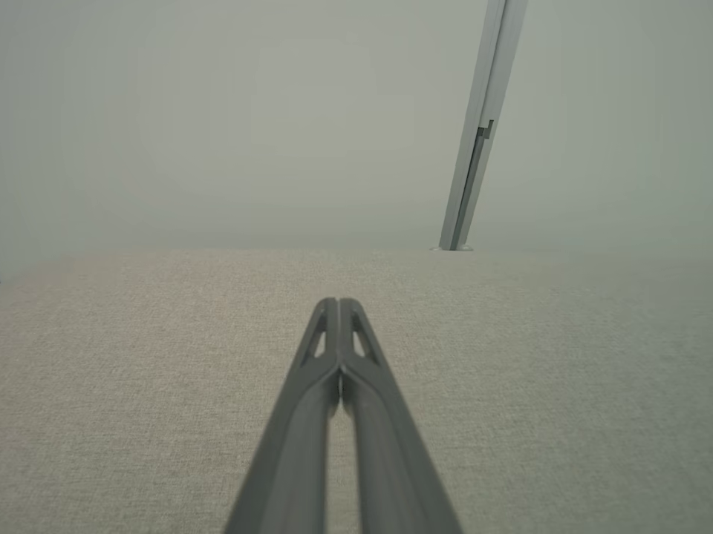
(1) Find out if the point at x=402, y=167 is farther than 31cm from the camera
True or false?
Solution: True
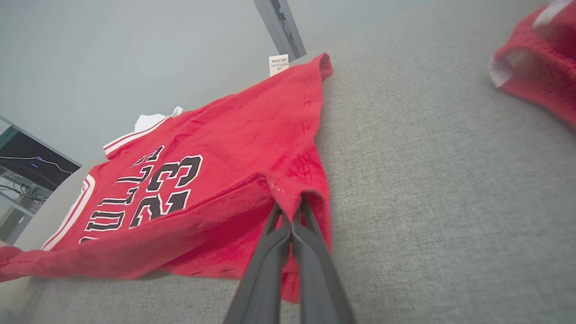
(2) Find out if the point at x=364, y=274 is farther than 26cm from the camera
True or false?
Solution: False
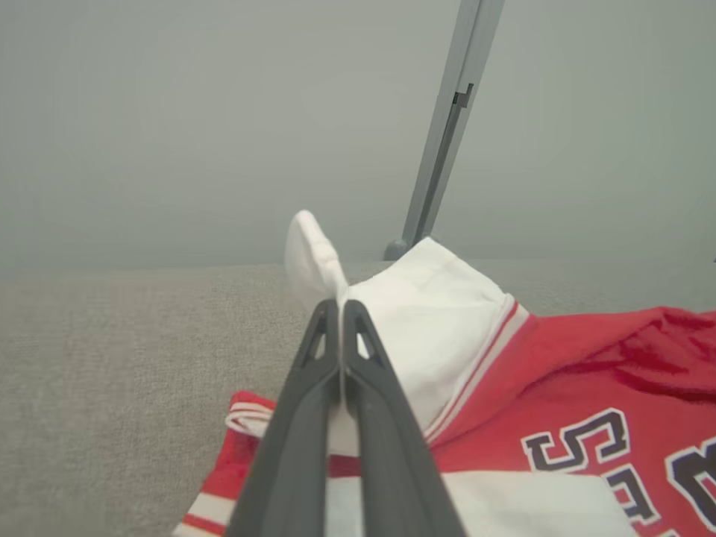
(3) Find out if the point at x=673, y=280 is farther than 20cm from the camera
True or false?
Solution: True
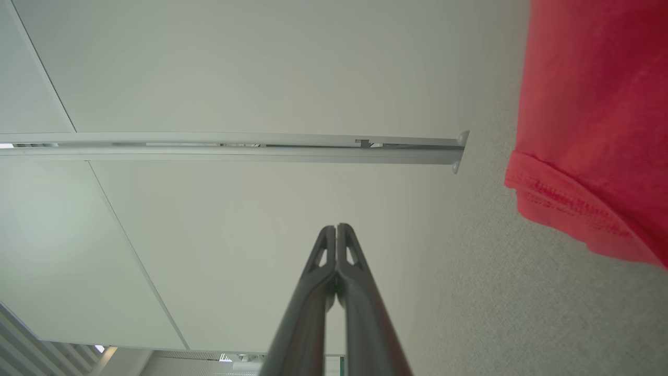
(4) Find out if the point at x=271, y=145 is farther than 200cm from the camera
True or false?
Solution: False
